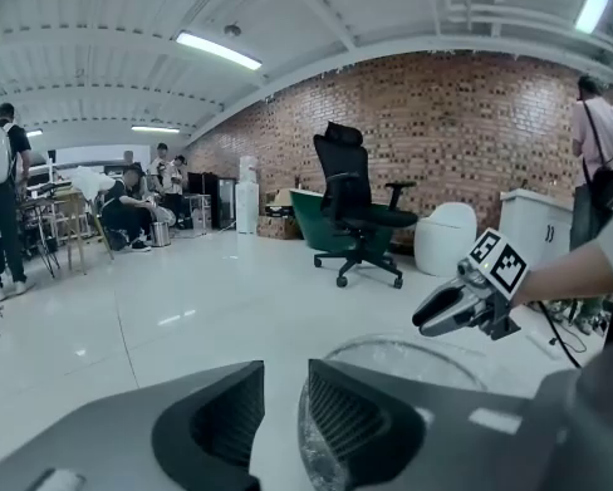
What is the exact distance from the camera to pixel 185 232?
3213mm

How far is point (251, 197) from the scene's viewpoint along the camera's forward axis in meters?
3.03

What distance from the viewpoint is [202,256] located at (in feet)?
5.39

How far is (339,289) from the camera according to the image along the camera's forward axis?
42.04 inches

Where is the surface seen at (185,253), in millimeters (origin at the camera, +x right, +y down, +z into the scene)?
(-1256, 51, 1752)

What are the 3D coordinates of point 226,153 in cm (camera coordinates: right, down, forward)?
(-167.4, -203.2, 377.3)

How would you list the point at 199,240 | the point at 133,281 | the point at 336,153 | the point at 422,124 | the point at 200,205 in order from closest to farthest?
the point at 133,281, the point at 336,153, the point at 422,124, the point at 199,240, the point at 200,205

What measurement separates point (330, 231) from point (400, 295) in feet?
3.57

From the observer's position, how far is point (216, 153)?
401.3 centimetres

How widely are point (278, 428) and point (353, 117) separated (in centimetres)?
287.4

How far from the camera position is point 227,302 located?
33.41 inches

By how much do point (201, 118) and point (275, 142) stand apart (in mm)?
3015

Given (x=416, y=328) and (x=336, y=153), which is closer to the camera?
(x=416, y=328)

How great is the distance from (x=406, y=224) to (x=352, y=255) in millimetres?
405

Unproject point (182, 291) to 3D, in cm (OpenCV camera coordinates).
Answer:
(-68.8, 24.6, 90.6)

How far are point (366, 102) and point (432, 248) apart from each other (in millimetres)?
1946

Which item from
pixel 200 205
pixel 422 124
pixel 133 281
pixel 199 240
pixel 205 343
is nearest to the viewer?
pixel 205 343

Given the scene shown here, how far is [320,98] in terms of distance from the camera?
95.22 inches

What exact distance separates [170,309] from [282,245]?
1580 mm

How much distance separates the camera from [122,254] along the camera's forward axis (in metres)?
1.67

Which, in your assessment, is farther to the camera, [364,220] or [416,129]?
[416,129]

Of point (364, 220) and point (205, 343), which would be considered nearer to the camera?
point (205, 343)

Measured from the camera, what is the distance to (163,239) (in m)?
2.05
